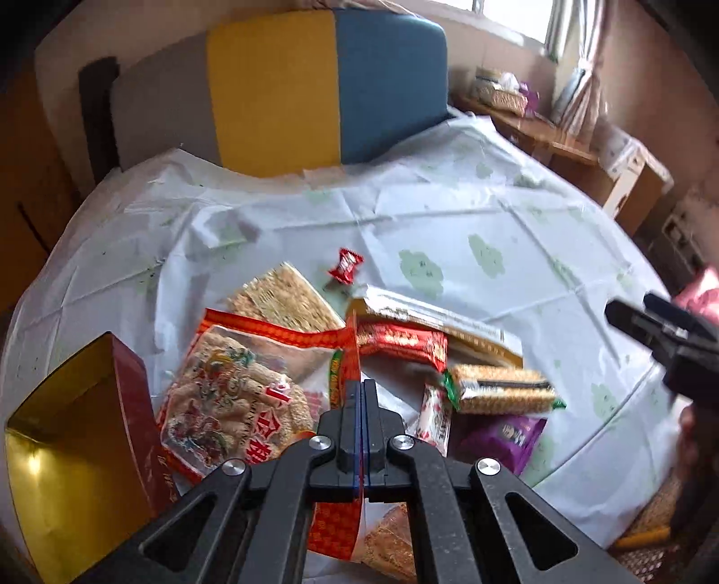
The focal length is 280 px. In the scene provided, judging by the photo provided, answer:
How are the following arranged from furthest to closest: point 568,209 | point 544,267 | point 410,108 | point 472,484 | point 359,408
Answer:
point 410,108
point 568,209
point 544,267
point 359,408
point 472,484

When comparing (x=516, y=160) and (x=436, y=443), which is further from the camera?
(x=516, y=160)

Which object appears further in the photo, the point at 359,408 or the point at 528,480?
the point at 528,480

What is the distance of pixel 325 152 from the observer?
2.437ft

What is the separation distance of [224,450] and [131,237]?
0.383 meters

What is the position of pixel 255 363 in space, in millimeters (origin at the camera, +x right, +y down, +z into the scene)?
(-69, 33, 178)

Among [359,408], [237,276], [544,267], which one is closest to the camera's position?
[359,408]

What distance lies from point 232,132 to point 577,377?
36.90 inches

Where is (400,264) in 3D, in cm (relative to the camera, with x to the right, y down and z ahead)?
(4.6, -5.4, 29.3)

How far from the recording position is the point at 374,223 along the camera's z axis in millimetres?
326

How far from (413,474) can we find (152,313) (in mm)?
299

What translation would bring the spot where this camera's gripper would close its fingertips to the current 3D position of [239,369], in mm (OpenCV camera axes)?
(-79, 3, 41)

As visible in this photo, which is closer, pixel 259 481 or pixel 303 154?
pixel 259 481

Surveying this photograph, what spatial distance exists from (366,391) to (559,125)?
166.5cm

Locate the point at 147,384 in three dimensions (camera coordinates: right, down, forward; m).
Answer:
(-0.188, 0.063, 0.189)

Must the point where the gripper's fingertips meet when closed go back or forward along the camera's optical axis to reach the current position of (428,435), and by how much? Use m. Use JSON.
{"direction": "forward", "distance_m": 0.046}

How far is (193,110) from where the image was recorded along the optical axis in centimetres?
52.9

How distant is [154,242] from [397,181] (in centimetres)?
52.3

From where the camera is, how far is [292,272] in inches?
9.87

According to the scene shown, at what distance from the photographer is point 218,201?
1.362 feet

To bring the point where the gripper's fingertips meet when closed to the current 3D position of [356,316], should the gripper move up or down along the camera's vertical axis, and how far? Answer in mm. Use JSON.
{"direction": "up", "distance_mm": 33}

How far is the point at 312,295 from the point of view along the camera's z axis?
0.780ft

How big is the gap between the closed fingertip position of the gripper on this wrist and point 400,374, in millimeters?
101

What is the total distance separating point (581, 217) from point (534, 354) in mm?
383

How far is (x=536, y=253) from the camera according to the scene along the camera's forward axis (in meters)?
0.321

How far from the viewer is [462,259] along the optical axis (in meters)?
0.303

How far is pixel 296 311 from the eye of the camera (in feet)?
0.746
